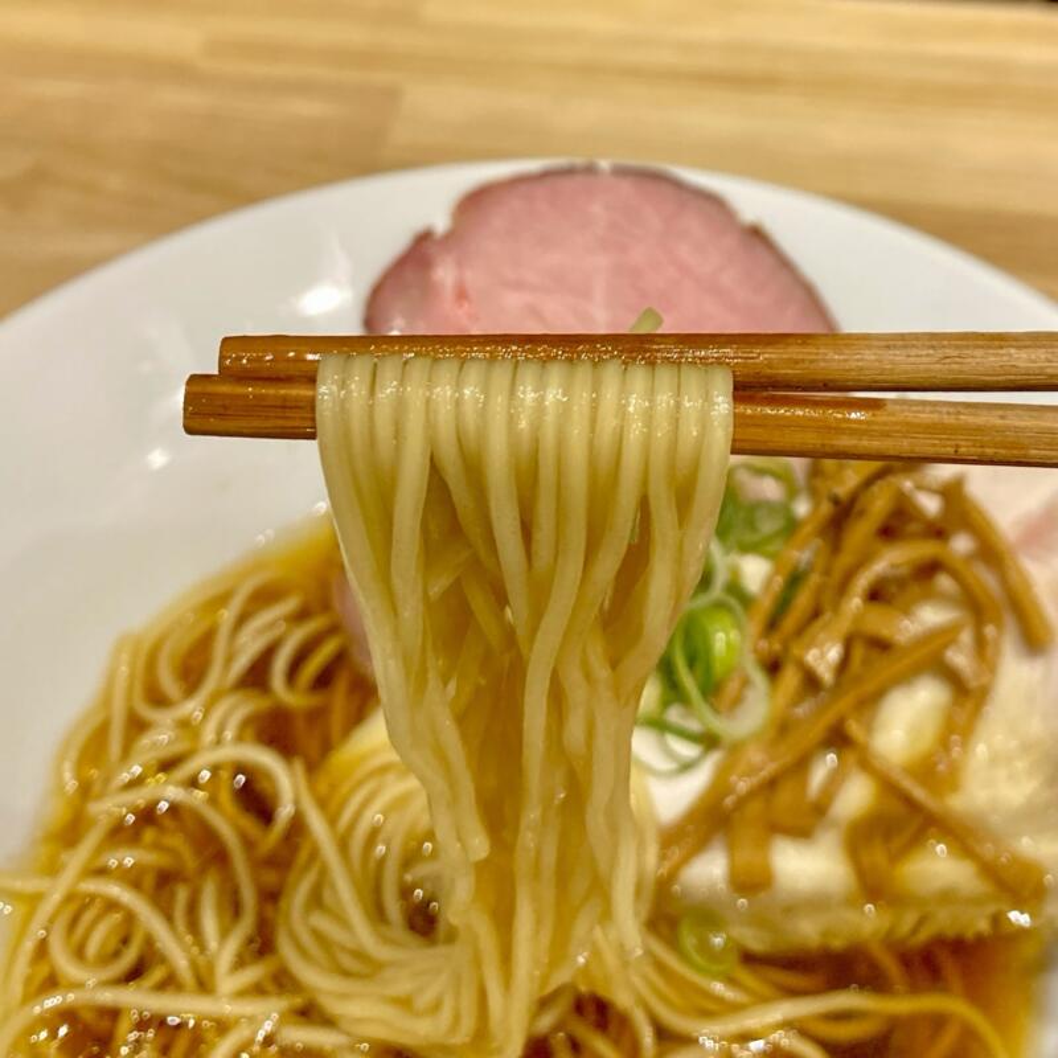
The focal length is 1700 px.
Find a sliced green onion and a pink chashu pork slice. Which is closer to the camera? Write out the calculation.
Sliced green onion: at (705, 647), depth ≈ 25.6 cm
Pink chashu pork slice: at (585, 274), depth ≈ 29.5 cm
Comparison: 25.6 < 29.5
Closer: sliced green onion
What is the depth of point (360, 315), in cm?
28.9
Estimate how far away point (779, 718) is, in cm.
25.3
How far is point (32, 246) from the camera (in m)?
0.32
